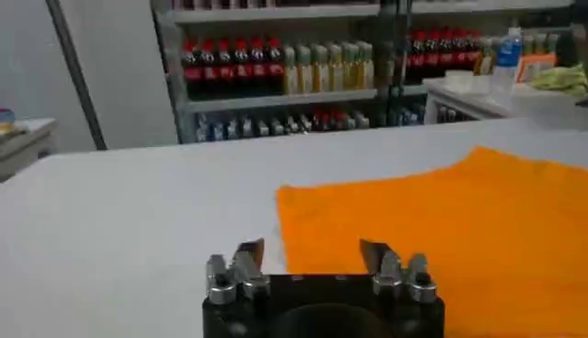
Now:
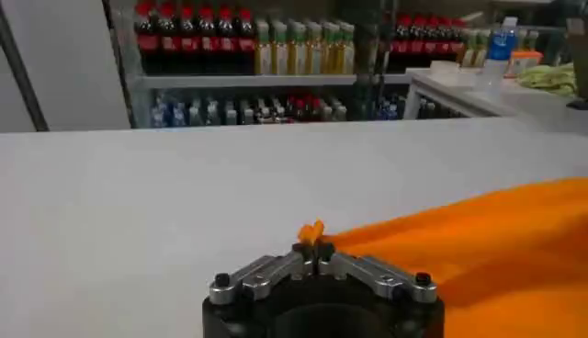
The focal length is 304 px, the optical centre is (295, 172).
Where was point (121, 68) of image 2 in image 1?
[172, 97]
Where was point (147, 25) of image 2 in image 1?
[192, 59]
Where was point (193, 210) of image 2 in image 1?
[244, 198]
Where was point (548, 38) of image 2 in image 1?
[568, 39]
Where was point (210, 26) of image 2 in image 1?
[244, 55]
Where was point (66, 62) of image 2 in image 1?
[123, 95]
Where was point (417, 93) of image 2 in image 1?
[434, 102]
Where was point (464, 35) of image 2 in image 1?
[479, 44]
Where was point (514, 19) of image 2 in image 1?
[518, 29]
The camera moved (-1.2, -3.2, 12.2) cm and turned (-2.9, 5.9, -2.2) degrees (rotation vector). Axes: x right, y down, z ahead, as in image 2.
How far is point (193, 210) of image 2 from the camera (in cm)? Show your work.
Match in image 1: (244, 198)
Lens distortion: small
With the camera's turn undone = (244, 198) rotated by (2.9, -5.9, 2.2) degrees = (211, 180)
Parallax in y = 180 - 210 = -30 px
Pixels from centre = 180 - 172 = 8 px
Depth = (focal length · move down - pixels from centre · move ahead) / parallax = (304 · (-3.2) - 8 · 12.2) / (-30) = (-972.8 - 97.6) / (-30) = -1070.4 / (-30) = 35.7 cm
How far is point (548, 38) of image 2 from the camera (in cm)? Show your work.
Match in image 1: (568, 39)
Lens distortion: small
With the camera's turn undone = (568, 39) rotated by (2.9, -5.9, 2.2) degrees = (526, 42)
Parallax in x = 526 - 548 = -22 px
Pixels from centre = 526 - 295 = 231 px
Depth = (focal length · move right - pixels from centre · move ahead) / parallax = (304 · (-1.2) - 231 · 12.2) / (-22) = (-364.8 - 2818.2) / (-22) = -3183 / (-22) = 144.7 cm
